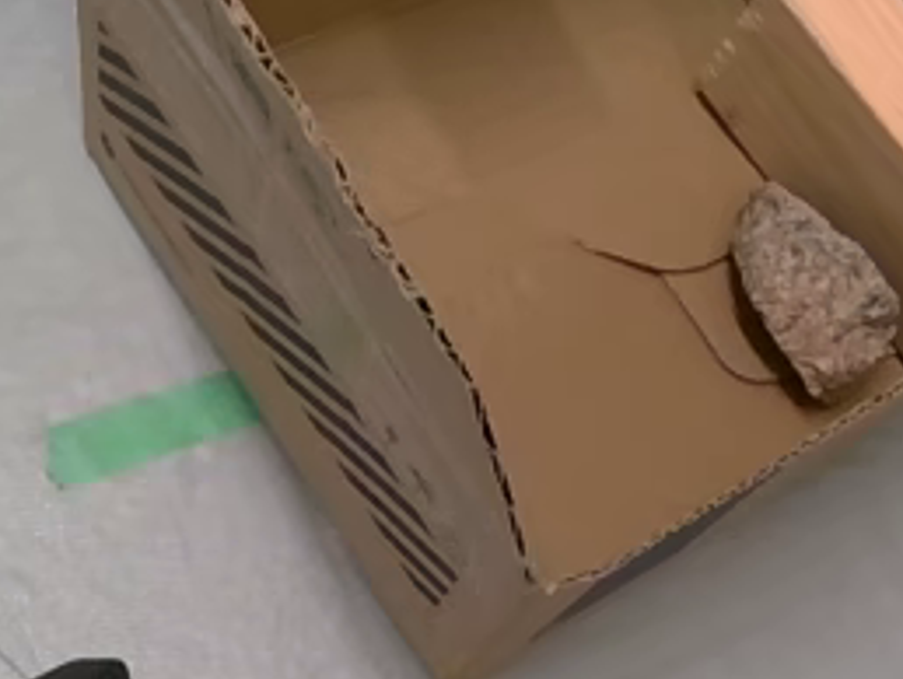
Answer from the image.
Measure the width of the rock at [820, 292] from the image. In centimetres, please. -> About 4.0 cm.
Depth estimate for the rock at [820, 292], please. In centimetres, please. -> About 43.0 cm.
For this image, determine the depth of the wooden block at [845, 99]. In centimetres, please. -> About 41.8 cm.
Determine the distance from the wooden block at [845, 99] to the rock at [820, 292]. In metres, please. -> About 0.058 m.
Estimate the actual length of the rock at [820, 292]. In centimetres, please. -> About 6.8 cm.
